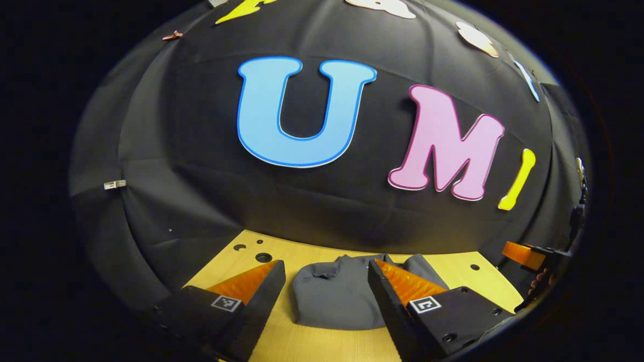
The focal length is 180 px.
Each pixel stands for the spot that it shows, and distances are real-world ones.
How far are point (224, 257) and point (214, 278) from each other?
4.33 inches

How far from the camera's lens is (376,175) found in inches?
16.56

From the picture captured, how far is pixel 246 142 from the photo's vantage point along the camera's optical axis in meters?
0.42

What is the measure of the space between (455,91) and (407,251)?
0.62 meters

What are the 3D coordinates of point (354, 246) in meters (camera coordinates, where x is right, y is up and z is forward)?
(0.112, -0.262, 0.564)

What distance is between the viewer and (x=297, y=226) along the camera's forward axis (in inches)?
21.78

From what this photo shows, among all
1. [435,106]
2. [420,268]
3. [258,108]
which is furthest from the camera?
[420,268]

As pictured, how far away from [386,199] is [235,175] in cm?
44.5

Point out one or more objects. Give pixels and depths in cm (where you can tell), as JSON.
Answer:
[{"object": "dark grey garment", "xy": [334, 299], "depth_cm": 34.9}, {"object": "wooden table", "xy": [317, 350]}]

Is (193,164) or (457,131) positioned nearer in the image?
(457,131)

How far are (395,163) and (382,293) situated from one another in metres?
0.36

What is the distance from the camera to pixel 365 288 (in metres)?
0.39

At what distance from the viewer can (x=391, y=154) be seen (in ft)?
1.27

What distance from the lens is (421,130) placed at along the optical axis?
1.124 feet

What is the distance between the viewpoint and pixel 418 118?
33.2cm

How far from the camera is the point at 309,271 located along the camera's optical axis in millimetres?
417

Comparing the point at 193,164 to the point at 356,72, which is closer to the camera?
the point at 356,72

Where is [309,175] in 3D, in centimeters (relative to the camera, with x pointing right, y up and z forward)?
(-3.3, 1.8, 44.7)
